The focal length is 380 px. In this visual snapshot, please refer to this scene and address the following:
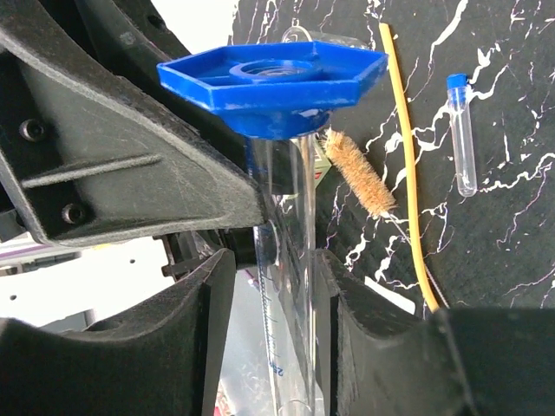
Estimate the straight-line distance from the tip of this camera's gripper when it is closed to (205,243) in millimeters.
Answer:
320

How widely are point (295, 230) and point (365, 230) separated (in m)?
0.26

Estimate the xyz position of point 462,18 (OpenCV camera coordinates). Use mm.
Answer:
(128, -131, 254)

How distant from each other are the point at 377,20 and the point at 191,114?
0.26 m

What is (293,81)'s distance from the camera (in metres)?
0.09

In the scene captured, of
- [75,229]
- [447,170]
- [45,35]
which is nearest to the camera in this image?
[45,35]

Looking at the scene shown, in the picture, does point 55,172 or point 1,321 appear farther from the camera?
point 55,172

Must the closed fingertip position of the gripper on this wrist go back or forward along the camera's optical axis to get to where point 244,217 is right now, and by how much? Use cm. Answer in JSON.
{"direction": "back", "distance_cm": 3.7}

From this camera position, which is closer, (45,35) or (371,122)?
(45,35)

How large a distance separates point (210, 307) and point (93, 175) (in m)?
0.06

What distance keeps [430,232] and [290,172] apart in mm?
231

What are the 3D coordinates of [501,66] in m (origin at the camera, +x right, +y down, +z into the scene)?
(0.145, -0.091, 0.235)

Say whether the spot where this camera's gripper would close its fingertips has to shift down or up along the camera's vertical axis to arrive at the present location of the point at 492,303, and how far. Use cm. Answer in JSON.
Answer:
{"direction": "down", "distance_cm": 4.9}

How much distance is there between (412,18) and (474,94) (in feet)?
0.27

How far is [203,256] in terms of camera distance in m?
0.46

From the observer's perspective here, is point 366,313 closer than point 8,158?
Yes

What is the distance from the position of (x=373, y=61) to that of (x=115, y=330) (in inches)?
3.46

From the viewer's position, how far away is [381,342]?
45 mm

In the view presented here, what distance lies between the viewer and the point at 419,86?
0.29m

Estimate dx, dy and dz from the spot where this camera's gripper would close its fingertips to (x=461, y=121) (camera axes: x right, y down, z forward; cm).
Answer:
(13.2, -8.0, 11.1)

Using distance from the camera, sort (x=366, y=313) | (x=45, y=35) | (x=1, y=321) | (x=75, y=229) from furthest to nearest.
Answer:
1. (x=75, y=229)
2. (x=45, y=35)
3. (x=366, y=313)
4. (x=1, y=321)

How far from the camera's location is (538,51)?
217 mm

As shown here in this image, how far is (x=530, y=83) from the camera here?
0.22 metres

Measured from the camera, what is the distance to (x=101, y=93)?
106 mm

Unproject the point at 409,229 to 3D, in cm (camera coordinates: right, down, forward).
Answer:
(11.3, 1.8, 31.5)

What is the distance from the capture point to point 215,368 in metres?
0.12

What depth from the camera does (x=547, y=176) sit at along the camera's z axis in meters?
0.22
